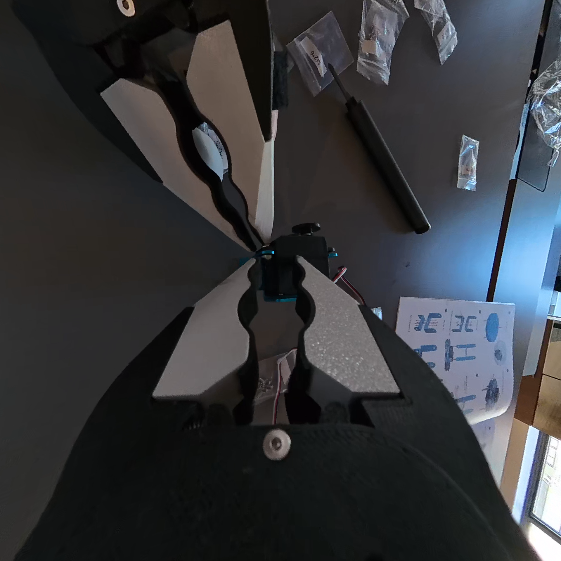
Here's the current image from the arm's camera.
Q: So how far away from us is the spot at pixel [346, 24] in this picture?
A: roughly 21.2 centimeters
Q: Given the spot at pixel [154, 108] and the spot at pixel [521, 434], return the one farther from the camera.
A: the spot at pixel [521, 434]
Q: Does the spot at pixel [304, 239] sit beyond the 8.5 centimeters mark from the camera? Yes or no?
A: yes
Q: Taking 3 centimeters as the threshold, is the spot at pixel [228, 359] beyond it from the camera? Yes or no?
A: yes
Q: Give me the depth of the spot at pixel [277, 444].
A: roughly 5.3 centimeters
Q: Let me know the depth of the spot at pixel [38, 36].
A: roughly 9.1 centimeters
